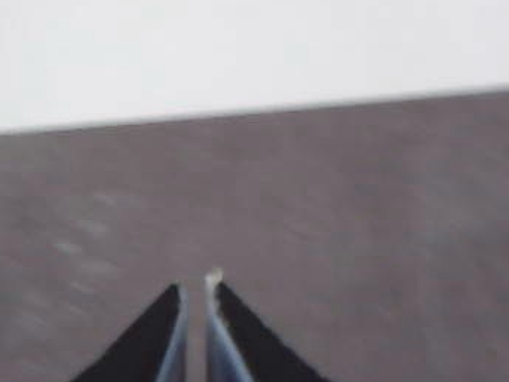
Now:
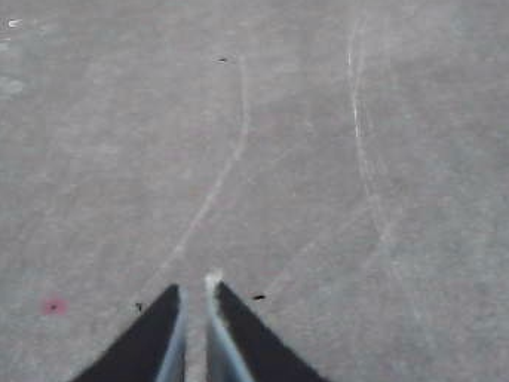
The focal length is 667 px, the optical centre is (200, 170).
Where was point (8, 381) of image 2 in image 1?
out of view
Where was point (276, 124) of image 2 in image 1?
[345, 310]
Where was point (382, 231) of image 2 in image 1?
out of view
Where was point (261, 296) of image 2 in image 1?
out of view
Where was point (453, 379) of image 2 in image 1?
out of view
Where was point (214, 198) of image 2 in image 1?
out of view
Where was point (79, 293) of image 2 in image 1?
out of view
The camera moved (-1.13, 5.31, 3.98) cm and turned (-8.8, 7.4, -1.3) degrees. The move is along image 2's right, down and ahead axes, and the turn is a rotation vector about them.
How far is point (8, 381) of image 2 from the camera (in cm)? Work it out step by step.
Same point in image 1: out of view, so can't triangulate
Depth by eye ≈ 26.1 cm
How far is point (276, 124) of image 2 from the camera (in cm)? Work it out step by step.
Same point in image 1: (345, 310)
Lens distortion: small
Corrected for the turn = (345, 310) rotated by (8.8, -7.4, 1.3) degrees = (253, 206)
Disparity in y = 206 - 124 = 82 px
Pixels from centre = 206 - 170 = 36 px
Depth = (focal length · move down - pixels from centre · move ahead) / disparity = (667 · 5.31 - 36 · 3.98) / 82 = (3541.77 - 143.28) / 82 = 3398.49 / 82 = 41.4 cm
